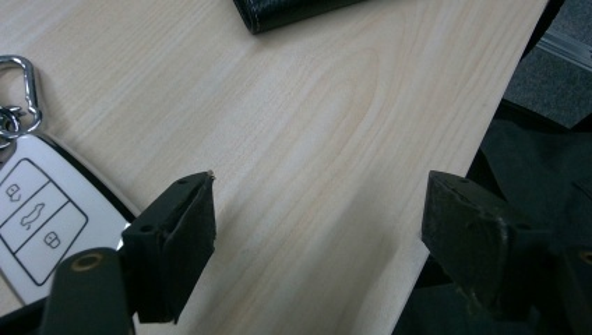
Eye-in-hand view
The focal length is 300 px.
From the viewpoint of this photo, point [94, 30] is 0.139 m away.
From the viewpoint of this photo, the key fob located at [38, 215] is 0.094 m away.
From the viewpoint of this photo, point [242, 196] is 0.116 m away.
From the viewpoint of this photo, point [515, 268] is 0.062 m away.
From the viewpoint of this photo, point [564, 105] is 0.931 m away.
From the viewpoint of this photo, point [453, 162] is 0.126 m away.
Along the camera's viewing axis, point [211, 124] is 0.126 m out.
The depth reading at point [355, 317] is 0.104 m.
